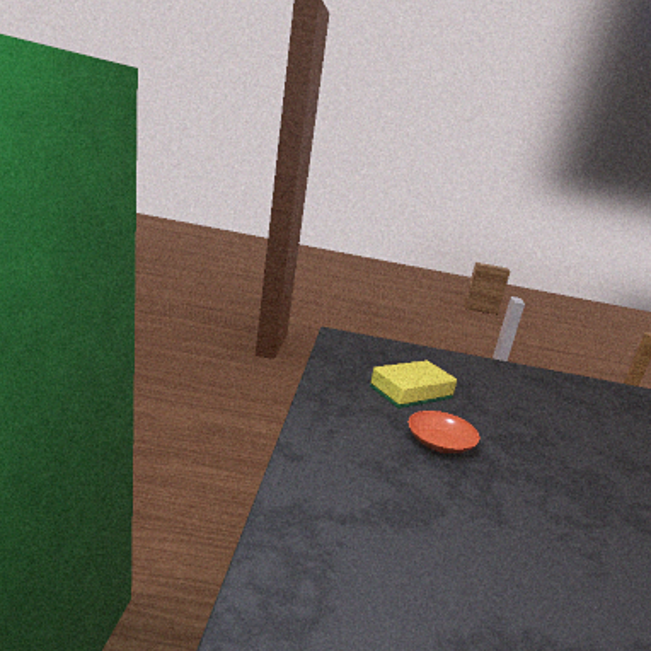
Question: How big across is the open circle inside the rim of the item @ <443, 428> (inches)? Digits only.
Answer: 3.4

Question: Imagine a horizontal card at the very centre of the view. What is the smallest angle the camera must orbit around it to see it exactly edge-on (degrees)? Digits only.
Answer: 20

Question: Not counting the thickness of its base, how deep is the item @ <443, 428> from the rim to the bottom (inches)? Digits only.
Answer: 0.7

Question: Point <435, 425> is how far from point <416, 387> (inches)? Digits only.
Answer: 2.7

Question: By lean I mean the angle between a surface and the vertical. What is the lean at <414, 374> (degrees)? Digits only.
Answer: 90

